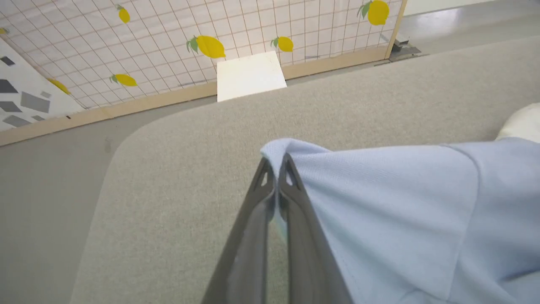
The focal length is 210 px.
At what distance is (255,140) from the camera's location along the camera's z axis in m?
0.25

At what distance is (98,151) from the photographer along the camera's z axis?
80.5cm

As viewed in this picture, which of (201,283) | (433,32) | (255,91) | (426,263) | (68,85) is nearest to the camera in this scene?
(426,263)

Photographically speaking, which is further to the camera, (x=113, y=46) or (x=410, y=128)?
(x=113, y=46)

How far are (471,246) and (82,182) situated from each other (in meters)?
1.02

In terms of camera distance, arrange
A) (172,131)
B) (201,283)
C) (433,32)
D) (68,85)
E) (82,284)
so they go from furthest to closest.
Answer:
(433,32) → (68,85) → (172,131) → (82,284) → (201,283)

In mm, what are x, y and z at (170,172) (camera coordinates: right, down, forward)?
(-121, 33, 252)

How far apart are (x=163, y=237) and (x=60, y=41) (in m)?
0.78

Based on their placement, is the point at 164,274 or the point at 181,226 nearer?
the point at 164,274

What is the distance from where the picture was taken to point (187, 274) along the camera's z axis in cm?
18.0

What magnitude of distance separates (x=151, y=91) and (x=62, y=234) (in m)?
0.57

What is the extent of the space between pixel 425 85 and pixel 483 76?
0.08 meters

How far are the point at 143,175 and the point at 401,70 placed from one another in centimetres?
38.5

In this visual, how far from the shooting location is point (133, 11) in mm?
581

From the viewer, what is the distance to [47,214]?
68.0 cm

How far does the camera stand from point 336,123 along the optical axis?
0.817 ft

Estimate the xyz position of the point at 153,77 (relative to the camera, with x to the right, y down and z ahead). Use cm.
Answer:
(-42.9, -25.0, 76.0)

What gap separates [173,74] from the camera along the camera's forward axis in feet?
2.51

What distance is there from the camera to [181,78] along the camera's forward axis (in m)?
0.79

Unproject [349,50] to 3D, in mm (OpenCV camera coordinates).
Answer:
(322, -376, 812)

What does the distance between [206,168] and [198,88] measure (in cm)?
67.7

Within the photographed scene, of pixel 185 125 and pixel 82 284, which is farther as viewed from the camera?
pixel 185 125

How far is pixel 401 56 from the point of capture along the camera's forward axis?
877 mm
